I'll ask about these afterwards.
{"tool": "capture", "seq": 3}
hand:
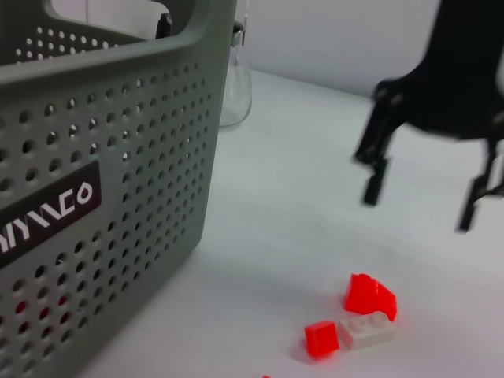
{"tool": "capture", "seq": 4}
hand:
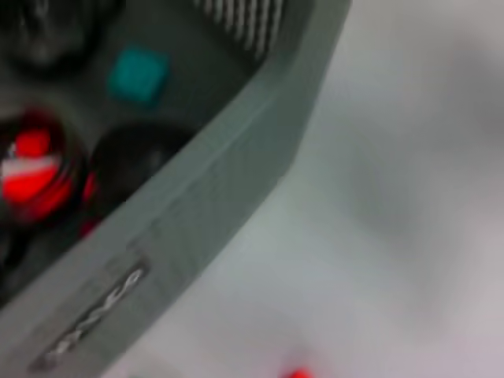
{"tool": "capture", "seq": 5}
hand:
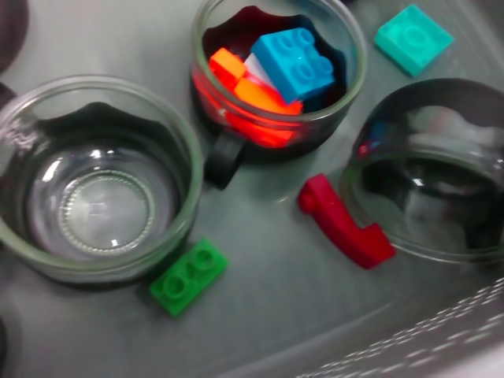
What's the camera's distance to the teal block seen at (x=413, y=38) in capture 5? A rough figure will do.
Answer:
27cm, roughly.
